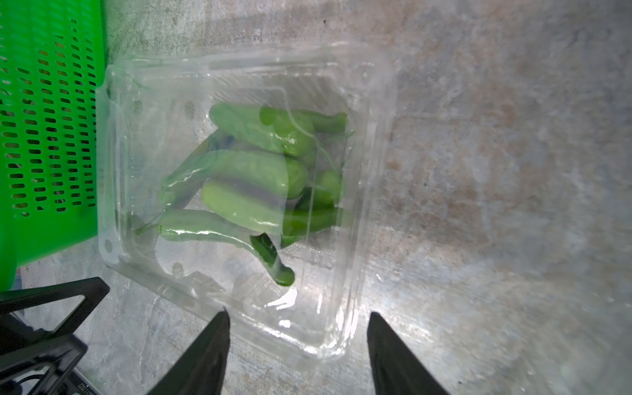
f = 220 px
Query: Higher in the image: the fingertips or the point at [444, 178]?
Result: the point at [444, 178]
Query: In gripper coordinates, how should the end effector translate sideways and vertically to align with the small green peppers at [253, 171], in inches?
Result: left 1.2 / up 1.7
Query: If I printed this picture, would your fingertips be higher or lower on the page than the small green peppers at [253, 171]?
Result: lower
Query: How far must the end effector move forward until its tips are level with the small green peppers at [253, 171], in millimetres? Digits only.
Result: 61
